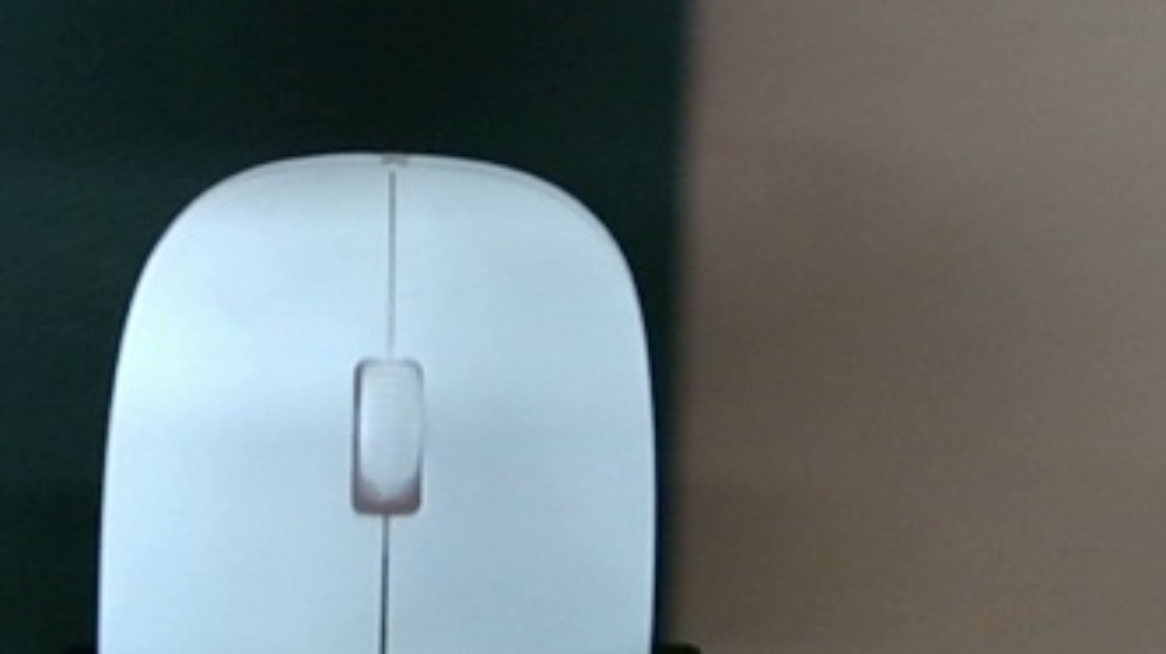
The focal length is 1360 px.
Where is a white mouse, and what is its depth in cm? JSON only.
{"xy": [376, 480], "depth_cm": 14.2}
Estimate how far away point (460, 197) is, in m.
0.144
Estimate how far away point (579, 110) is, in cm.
19.2
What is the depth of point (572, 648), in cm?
14.4
